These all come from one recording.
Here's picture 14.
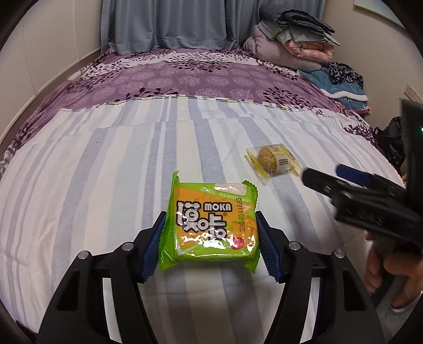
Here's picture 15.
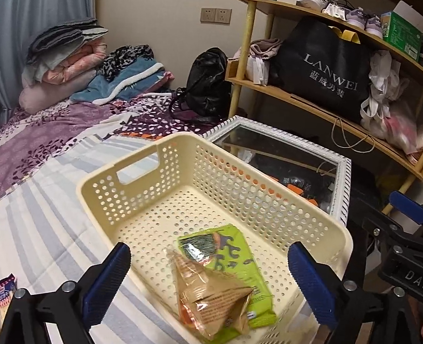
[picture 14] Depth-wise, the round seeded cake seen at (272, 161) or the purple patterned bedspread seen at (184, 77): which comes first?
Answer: the round seeded cake
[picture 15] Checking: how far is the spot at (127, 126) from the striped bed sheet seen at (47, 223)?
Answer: 550 mm
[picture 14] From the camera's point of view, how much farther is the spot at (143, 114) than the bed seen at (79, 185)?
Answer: 203 mm
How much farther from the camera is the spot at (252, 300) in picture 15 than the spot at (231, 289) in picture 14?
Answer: 62 mm
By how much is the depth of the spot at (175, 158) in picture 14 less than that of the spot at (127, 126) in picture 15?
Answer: 528 mm
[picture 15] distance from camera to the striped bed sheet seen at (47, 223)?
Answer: 265 mm
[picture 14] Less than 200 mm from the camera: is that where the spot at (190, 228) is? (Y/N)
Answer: Y
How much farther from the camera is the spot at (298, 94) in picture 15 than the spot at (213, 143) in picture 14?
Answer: 347 mm
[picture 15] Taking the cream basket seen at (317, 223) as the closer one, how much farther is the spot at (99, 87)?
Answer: 790 mm
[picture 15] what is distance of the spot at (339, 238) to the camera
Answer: 183 mm
